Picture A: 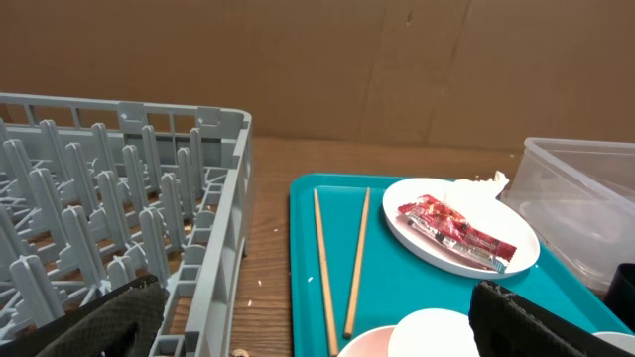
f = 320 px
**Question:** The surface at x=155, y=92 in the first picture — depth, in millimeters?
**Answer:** roughly 547 mm

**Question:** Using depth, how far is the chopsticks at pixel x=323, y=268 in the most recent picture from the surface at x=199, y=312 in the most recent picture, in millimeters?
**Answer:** roughly 176 mm

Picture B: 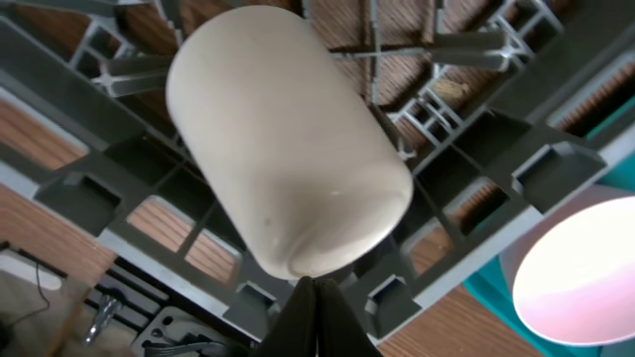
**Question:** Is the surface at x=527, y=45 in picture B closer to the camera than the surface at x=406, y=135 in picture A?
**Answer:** yes

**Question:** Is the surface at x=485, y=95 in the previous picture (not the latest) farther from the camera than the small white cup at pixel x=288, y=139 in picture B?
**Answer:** yes

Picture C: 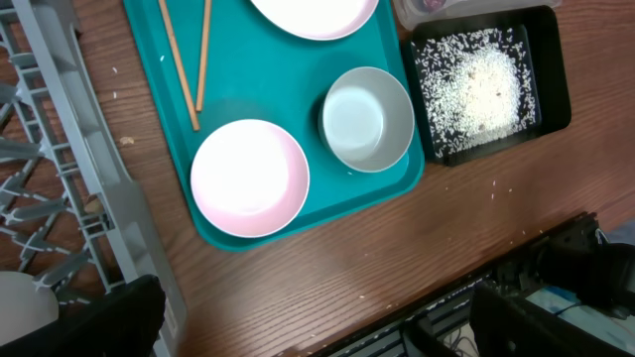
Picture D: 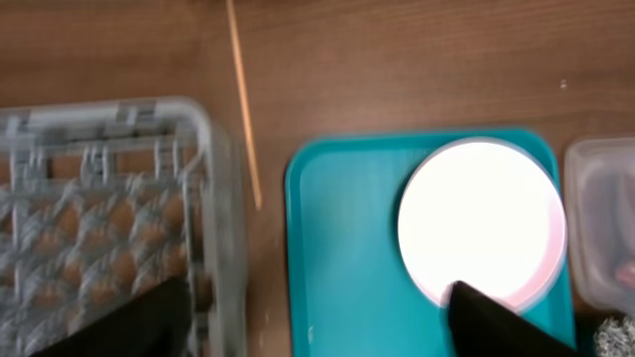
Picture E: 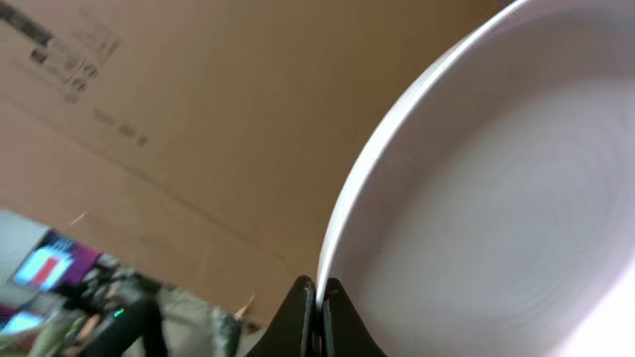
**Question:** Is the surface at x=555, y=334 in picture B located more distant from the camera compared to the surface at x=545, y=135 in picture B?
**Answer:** yes

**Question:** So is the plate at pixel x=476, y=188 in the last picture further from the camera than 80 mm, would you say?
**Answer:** yes

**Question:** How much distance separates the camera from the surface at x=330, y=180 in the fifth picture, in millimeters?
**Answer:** roughly 589 mm

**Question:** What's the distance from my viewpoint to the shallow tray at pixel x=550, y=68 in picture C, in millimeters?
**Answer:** roughly 508 mm

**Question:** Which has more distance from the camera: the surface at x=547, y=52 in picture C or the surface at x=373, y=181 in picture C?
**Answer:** the surface at x=547, y=52 in picture C

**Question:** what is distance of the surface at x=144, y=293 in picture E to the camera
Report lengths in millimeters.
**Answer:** roughly 1722 mm

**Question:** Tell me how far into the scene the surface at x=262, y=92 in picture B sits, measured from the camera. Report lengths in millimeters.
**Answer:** roughly 107 mm

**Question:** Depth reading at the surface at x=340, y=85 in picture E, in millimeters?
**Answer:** roughly 534 mm

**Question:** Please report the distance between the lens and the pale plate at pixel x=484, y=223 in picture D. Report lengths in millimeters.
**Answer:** roughly 352 mm

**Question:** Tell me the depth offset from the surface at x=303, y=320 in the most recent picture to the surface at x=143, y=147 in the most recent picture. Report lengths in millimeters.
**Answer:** roughly 401 mm

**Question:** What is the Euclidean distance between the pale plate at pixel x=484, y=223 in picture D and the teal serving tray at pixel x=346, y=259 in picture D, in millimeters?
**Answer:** roughly 156 mm

